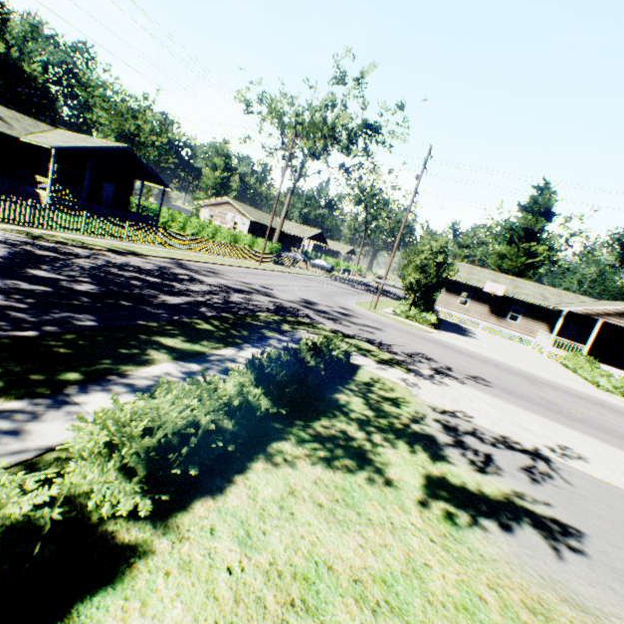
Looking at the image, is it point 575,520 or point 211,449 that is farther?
point 575,520

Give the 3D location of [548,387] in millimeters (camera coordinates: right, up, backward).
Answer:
(11895, -3805, -16004)

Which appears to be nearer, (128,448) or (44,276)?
(128,448)

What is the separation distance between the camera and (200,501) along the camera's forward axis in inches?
144

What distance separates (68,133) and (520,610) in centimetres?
4194

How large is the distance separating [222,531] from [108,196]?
38987mm

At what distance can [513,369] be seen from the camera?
58.4 ft

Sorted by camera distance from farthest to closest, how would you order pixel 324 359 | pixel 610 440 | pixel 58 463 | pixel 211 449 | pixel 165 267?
pixel 165 267, pixel 610 440, pixel 324 359, pixel 211 449, pixel 58 463

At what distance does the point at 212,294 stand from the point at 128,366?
8.09 meters

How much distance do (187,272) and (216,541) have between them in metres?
15.2

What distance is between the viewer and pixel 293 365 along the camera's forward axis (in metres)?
6.20

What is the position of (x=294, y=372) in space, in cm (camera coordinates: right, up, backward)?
(-37, -126, -662)

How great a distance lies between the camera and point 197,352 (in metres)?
7.25

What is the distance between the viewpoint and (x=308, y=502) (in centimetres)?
412

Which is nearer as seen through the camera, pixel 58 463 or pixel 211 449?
pixel 58 463

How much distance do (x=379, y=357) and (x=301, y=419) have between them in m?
6.10

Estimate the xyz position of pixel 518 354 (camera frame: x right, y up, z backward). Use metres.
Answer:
(16.08, -3.35, -24.89)

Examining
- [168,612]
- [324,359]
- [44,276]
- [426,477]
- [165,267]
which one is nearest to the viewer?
[168,612]

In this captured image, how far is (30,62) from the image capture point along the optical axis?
74543 mm

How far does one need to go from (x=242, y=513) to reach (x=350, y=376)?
5.73m

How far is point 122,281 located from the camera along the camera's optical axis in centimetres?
1141

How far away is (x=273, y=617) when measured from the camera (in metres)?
2.75

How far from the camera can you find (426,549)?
13.0 ft
